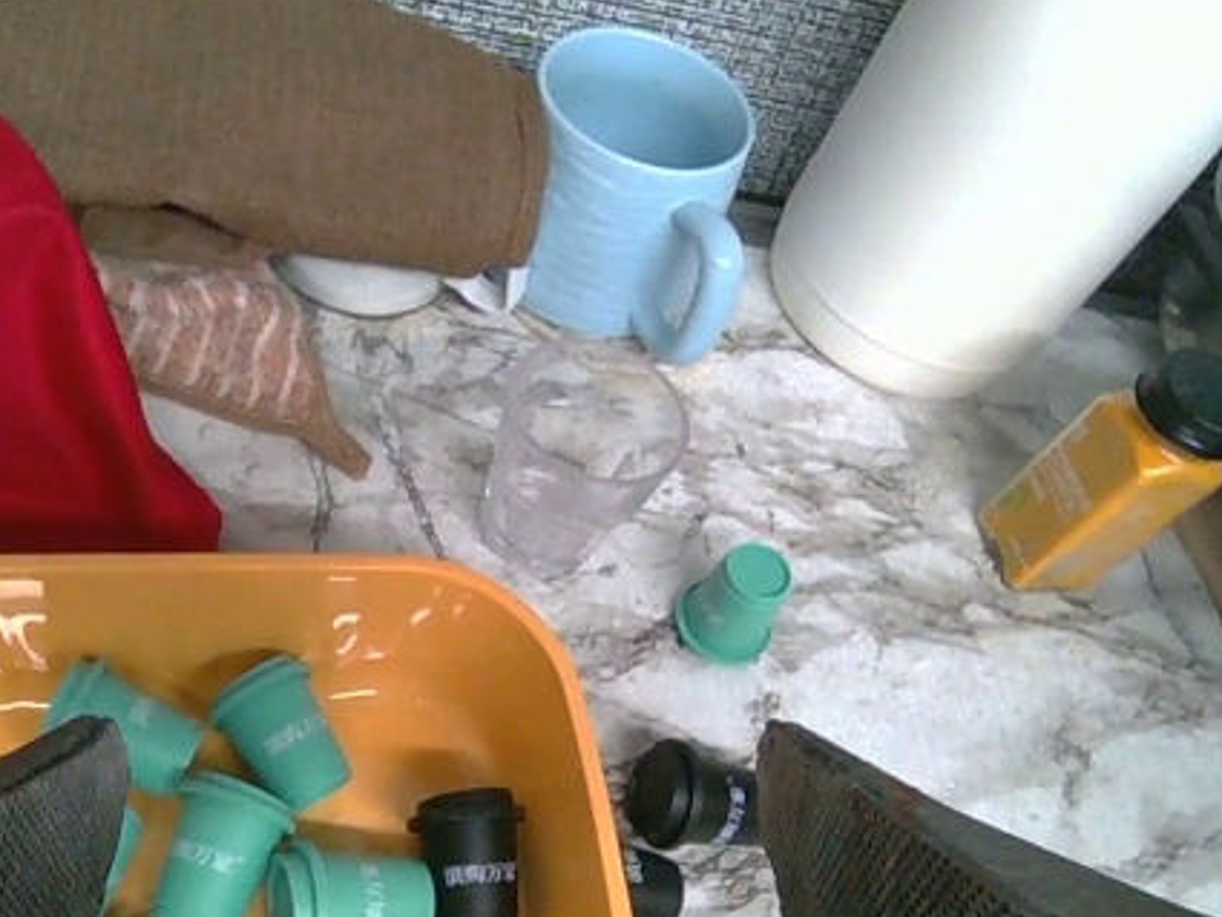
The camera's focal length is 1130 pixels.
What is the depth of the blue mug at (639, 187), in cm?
45.8
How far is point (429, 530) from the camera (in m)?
0.42
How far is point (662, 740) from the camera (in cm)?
39.9
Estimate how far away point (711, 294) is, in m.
0.42
